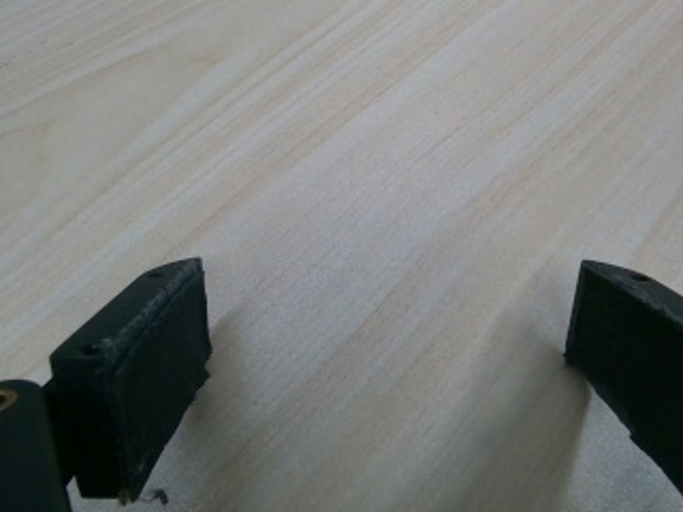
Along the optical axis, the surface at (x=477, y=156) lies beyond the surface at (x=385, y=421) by 3.2 cm.
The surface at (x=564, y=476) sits 9.6 cm from the camera.
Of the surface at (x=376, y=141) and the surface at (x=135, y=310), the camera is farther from the surface at (x=376, y=141).
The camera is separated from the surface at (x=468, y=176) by 13.0 cm.
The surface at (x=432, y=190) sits 12.8 cm from the camera.
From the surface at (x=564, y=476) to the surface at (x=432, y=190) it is 7.5 cm.
